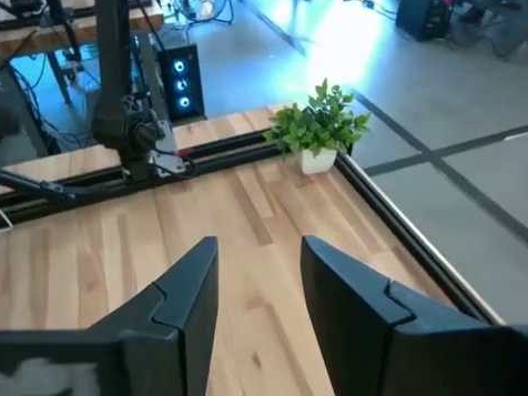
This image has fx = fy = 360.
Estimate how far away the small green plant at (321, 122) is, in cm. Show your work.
Physical span ≈ 14.7 cm
Opposite edges: (290, 151), (352, 95)
Span in the image = √((352 - 290)² + (151 - 95)²) = 84 px
Distance from the camera = focal length · physical span / span in the image = 360 · 14.7 / 84 = 63.0 cm
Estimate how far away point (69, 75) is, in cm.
269.8
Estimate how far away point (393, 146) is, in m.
2.103
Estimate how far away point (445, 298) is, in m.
0.489
